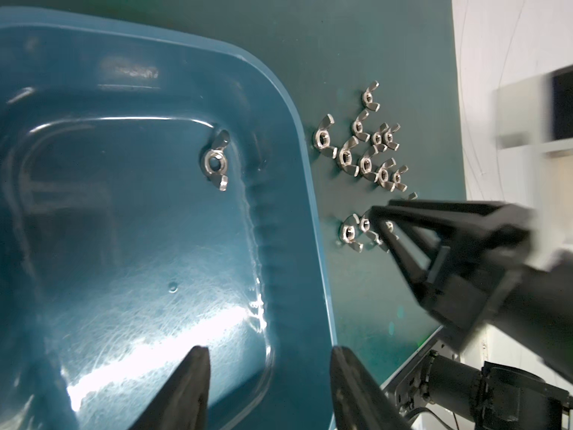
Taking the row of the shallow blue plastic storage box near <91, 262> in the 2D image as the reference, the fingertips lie below it.
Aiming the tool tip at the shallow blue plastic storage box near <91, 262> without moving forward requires 4.1 in left and 0.1 in up.
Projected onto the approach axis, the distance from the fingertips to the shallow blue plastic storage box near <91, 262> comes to 2.2 in.
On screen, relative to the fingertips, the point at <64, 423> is lower.
